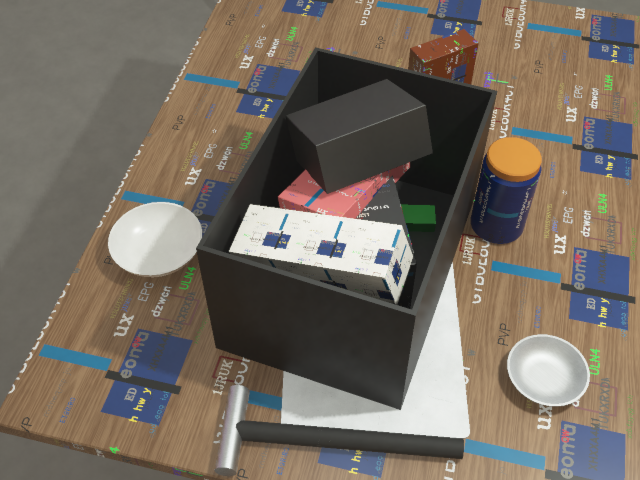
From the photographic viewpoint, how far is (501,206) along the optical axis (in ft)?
3.787

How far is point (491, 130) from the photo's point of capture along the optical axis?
137.3cm

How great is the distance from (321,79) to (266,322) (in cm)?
38.5

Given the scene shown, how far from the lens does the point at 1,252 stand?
2000 millimetres

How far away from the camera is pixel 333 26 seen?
1545mm

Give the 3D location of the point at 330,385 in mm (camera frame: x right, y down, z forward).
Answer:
(14, 189, 1074)

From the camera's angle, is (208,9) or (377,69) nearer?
(377,69)

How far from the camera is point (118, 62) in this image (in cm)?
243.5

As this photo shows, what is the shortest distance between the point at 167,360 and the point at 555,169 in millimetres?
674

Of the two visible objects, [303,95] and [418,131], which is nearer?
[418,131]

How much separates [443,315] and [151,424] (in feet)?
1.366

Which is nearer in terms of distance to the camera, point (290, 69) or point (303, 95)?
point (303, 95)

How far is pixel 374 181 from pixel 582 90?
567 mm

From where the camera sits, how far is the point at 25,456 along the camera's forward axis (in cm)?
167.7

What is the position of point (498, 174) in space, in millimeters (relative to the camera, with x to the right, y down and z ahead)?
(241, -88, 1118)

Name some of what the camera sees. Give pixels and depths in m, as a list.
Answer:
- block (419, 217): 1.224 m

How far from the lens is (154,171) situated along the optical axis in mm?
1319

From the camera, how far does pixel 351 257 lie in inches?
36.71
